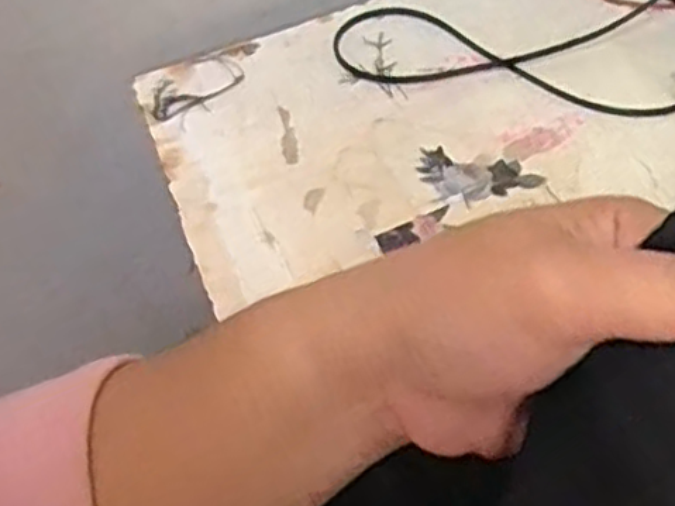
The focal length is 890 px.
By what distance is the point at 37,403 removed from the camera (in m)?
0.320

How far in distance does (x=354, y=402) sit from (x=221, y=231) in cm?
22.3

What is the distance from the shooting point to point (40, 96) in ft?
1.690

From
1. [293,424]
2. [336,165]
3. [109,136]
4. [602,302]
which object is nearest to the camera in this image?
[602,302]

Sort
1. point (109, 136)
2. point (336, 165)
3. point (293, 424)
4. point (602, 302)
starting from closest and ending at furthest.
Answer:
point (602, 302) → point (293, 424) → point (336, 165) → point (109, 136)

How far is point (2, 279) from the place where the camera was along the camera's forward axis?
1.990 feet

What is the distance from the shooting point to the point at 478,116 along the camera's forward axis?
0.463 m

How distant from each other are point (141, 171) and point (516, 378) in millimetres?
412

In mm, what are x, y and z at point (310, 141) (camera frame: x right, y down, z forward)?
(-14, -60, 470)

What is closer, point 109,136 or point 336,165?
point 336,165

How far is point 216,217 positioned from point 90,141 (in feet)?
0.467

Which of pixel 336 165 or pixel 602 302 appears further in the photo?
pixel 336 165

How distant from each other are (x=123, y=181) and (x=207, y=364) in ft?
1.091

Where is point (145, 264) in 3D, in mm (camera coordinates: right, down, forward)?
(-134, 6, 638)

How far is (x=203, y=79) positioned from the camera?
19.60 inches

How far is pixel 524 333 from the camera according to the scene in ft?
0.671

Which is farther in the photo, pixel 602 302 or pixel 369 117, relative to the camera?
pixel 369 117

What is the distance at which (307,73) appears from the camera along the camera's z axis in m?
0.494

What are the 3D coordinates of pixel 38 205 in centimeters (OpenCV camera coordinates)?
(-18.9, -3.2, 57.4)

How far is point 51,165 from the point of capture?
21.83 inches

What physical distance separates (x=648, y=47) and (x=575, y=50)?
0.132ft

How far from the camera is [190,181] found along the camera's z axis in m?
0.464

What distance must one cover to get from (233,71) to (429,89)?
11.2cm
